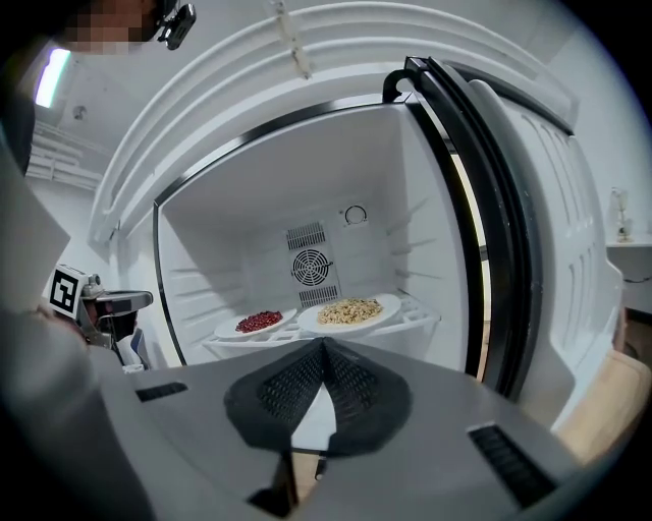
What distance is there between the spot at (381, 244) and the spot at (205, 268)?
a) 35.6 cm
b) 55.9 cm
Answer: a
Which is nearer to us in this shot, the spot at (417, 135) or the spot at (348, 241)?
a) the spot at (417, 135)
b) the spot at (348, 241)
Answer: a
Is it the case that the spot at (381, 244) lies farther from the camera than the spot at (455, 193)?
a) No
b) Yes
Answer: b
Which is nearest the camera out of the spot at (205, 268) and the spot at (328, 207)?
a) the spot at (328, 207)
b) the spot at (205, 268)
Answer: b
Distance from camera to the spot at (364, 253): does it exceed 20 cm?
a) No
b) Yes
Answer: b
What is the Euclidean distance between the spot at (348, 241) and the spot at (364, 253)?
a) 7.9 cm
b) 4.2 cm
Answer: b
Distance between the spot at (417, 135) and the spot at (455, 193) please
a) 2.4 cm
b) 6.8 cm
c) 4.0 cm
Answer: b
